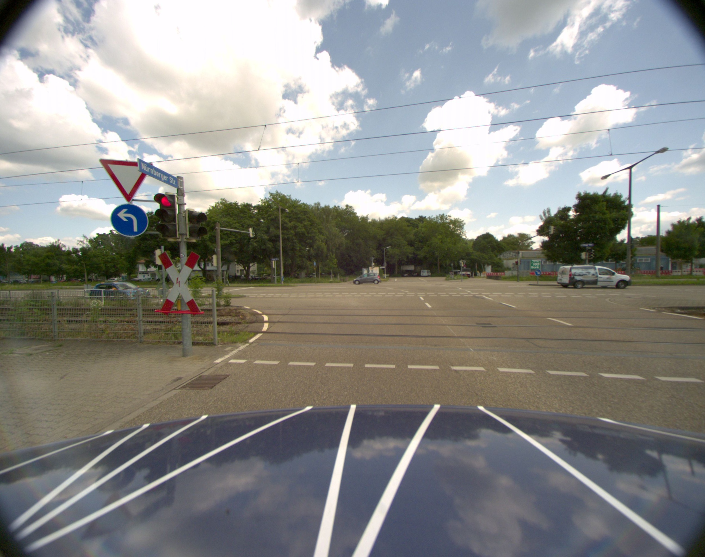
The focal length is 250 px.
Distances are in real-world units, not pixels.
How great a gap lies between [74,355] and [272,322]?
15.6ft

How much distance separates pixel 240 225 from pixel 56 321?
40.4 m

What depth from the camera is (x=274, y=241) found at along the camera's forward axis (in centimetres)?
4141

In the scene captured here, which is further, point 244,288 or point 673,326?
point 244,288

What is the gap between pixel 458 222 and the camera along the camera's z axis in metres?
64.4

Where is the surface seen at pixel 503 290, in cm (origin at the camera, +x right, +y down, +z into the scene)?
(1099, 64, 1817)

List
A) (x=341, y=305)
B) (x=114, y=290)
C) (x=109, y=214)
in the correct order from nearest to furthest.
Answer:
1. (x=109, y=214)
2. (x=341, y=305)
3. (x=114, y=290)

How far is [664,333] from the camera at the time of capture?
6281mm

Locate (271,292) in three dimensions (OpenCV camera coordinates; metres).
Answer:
(-7.66, 1.05, 23.03)

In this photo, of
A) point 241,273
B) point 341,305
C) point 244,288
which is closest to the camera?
point 341,305

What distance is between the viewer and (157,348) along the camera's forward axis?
585 cm

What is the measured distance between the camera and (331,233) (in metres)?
54.9

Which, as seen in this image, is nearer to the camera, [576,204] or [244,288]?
[244,288]

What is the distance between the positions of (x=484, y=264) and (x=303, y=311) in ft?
198

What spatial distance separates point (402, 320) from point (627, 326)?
624 centimetres

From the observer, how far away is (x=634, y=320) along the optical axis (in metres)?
7.63

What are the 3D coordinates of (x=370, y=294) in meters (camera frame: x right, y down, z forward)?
(1.20, 0.93, 17.74)

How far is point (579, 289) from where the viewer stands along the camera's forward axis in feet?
56.6

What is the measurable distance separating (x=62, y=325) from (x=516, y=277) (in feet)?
144

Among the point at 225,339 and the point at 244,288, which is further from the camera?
the point at 244,288

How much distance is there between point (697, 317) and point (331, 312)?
12.4 metres

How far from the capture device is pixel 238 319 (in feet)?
30.5

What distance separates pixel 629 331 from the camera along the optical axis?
6516 millimetres
